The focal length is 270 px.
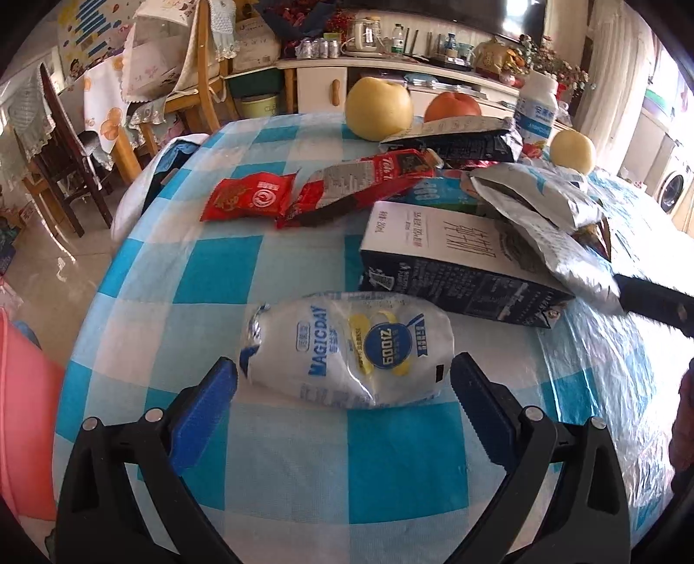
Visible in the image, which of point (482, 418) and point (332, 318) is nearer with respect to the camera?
point (482, 418)

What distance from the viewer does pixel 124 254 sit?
0.539ft

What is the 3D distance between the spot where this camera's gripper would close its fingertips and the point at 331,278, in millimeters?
47

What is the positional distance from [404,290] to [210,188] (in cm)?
20.6

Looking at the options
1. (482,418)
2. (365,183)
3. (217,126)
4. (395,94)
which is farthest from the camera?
(217,126)

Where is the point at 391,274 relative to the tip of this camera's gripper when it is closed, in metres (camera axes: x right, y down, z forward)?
(0.024, -0.039, 0.002)

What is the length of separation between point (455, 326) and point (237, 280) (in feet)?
0.44

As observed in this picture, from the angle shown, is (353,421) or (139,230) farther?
(139,230)

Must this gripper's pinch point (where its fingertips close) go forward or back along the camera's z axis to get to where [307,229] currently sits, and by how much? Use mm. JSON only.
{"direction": "forward", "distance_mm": 53}

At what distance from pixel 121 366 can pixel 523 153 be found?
0.46 metres

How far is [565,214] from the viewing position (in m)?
0.12

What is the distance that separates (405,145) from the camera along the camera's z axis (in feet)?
0.76

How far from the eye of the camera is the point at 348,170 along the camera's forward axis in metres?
0.18

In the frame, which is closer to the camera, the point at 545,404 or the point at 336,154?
the point at 545,404

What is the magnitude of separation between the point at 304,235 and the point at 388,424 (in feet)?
0.42

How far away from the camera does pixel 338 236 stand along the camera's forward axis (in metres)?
0.18

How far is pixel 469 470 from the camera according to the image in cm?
9.2

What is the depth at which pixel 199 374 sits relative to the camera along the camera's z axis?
0.12 meters

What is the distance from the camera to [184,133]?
53.84 inches

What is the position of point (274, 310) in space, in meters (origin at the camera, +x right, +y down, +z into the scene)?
(-0.029, 0.012, 0.110)

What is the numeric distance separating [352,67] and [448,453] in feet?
4.73

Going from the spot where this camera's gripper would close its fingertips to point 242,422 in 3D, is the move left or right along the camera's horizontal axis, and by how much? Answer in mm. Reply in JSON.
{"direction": "left", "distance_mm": 47}

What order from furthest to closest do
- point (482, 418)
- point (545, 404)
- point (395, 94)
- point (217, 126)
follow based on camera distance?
point (217, 126) → point (395, 94) → point (545, 404) → point (482, 418)

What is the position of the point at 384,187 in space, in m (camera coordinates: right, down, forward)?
(0.026, -0.060, 0.157)

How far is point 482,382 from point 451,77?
4.809ft

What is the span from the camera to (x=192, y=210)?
0.664ft

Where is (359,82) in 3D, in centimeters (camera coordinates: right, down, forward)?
(1.9, -22.4, 23.3)
